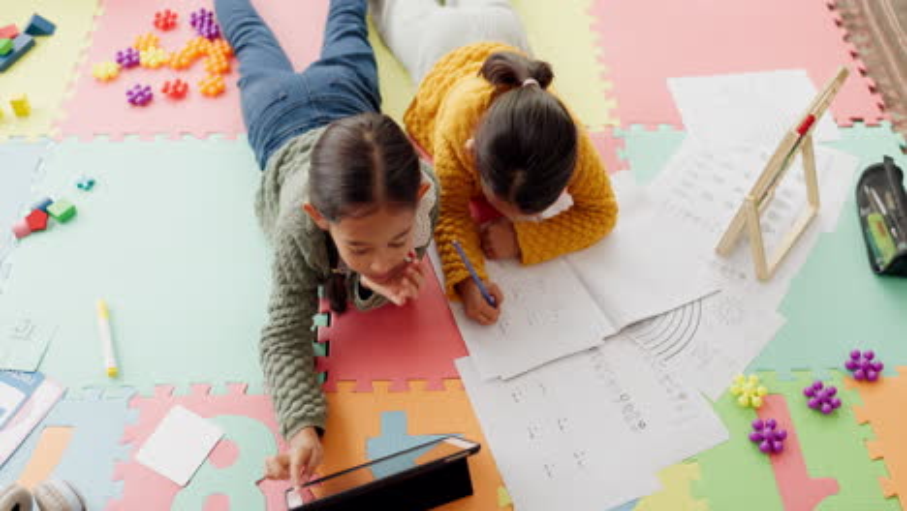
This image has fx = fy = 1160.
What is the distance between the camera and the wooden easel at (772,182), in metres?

It's roughly 1.72 metres from the lens.

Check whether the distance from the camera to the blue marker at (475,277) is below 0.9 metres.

No

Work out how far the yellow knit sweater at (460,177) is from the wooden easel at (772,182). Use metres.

About 0.46 metres.

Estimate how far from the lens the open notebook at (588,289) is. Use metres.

Estimated at 1.80 metres.

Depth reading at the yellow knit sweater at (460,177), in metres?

About 1.75 metres from the camera.

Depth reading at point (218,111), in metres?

About 2.02 metres.

